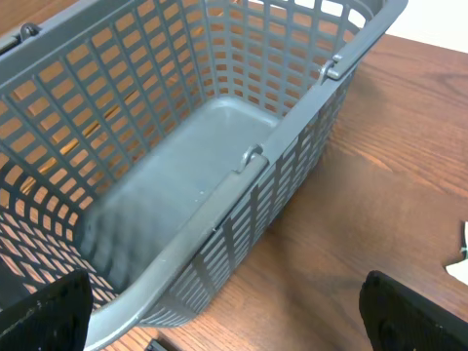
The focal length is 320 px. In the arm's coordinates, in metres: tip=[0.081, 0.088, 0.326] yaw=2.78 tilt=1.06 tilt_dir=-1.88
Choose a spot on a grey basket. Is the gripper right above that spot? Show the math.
Grey basket: at (118, 137)
Spot straight below the gripper: below the picture
Gap right in the picture ≈ -0.172 m
Gap up in the picture ≈ 0.271 m
Picture right, in the arm's axes = (cos(yaw), sin(yaw)) = (cos(2.78), sin(2.78)) = (-0.935, 0.354)
Picture up, in the arm's axes = (-sin(yaw), cos(yaw)) = (-0.354, -0.935)
Move = gap right * picture right + gap up * picture up = -0.172 * (-0.935, 0.354) + 0.271 * (-0.354, -0.935) = (0.065, -0.314) m
New position = tip + move = (0.081, 0.088) + (0.065, -0.314) = (0.146, -0.226) m
Length of the move = sqrt(0.065^2 + (-0.314)^2) = 0.321 m
Lined up (within 0.02 m)? 0.321 >= 0.02, so no
